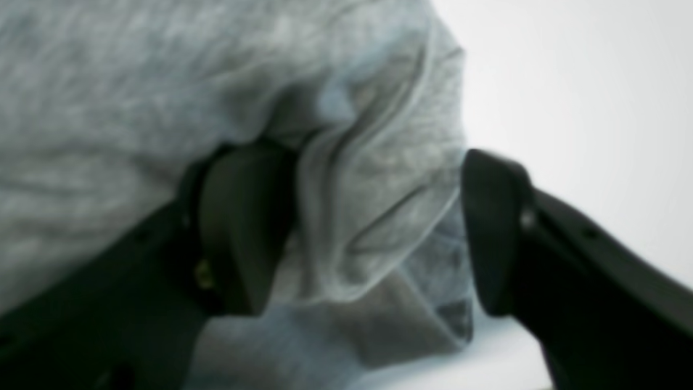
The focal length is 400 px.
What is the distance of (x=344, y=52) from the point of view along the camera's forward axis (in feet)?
0.326

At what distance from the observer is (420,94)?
0.346ft

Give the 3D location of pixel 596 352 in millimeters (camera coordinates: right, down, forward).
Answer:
(43, 27, 65)

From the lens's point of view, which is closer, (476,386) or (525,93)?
(525,93)

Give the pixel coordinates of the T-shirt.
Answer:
(122, 80)

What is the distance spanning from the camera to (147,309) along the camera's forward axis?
0.074 metres

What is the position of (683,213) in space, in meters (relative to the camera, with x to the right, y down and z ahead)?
(0.139, 0.008, 0.154)

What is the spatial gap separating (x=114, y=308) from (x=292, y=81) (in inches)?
2.52

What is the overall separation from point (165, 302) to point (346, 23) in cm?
7.5

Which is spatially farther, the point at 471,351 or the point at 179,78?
the point at 471,351

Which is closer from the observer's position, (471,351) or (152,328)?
(152,328)

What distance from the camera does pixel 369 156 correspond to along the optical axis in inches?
4.27

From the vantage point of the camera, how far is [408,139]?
0.358 feet

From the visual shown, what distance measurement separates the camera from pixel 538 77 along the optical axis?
0.127 metres

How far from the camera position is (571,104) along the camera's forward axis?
0.433 ft

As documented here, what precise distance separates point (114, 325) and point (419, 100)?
0.275ft

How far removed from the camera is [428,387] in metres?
0.169
